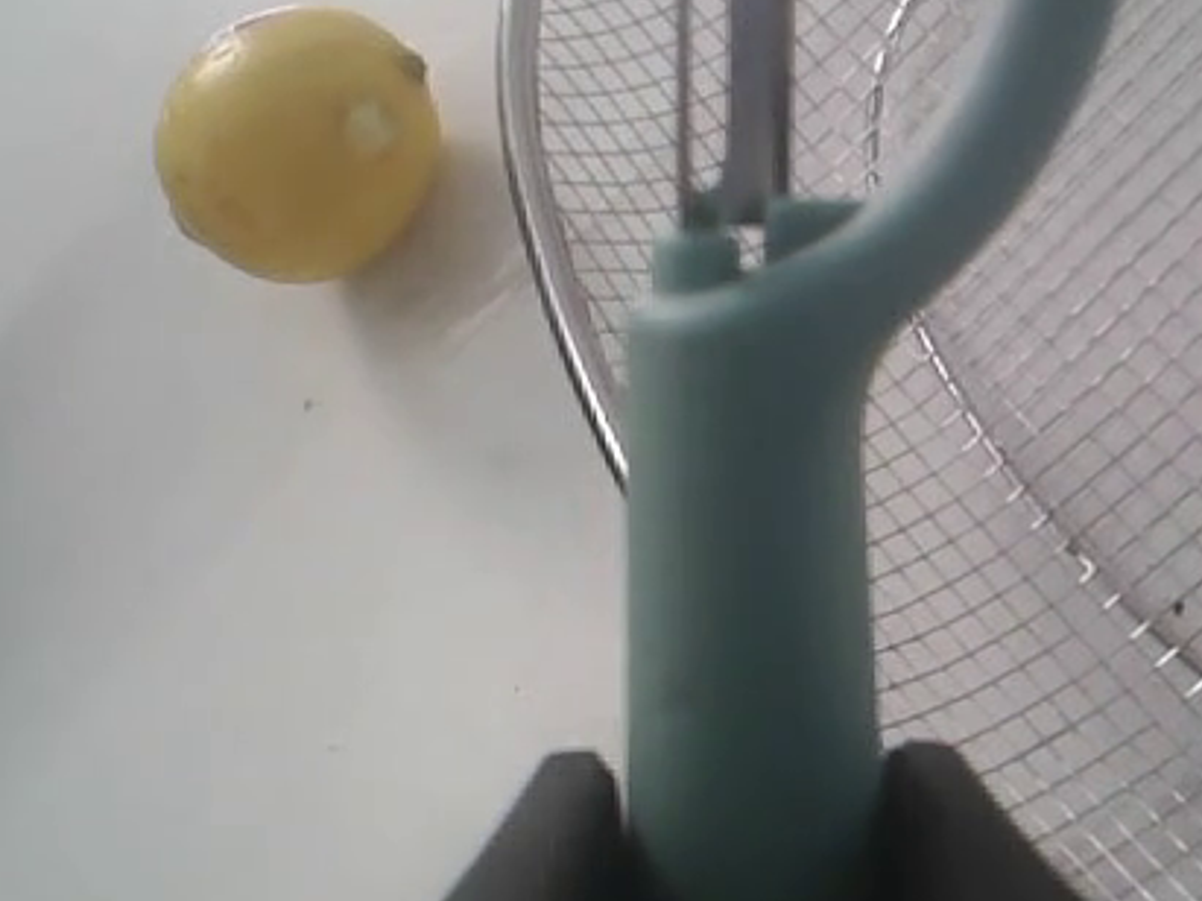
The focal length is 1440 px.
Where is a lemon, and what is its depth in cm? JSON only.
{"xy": [293, 144], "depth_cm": 31.0}
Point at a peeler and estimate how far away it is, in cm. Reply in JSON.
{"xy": [756, 604], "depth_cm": 11.0}
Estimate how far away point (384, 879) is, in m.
0.316
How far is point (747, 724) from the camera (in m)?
0.110
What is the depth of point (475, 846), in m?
0.307
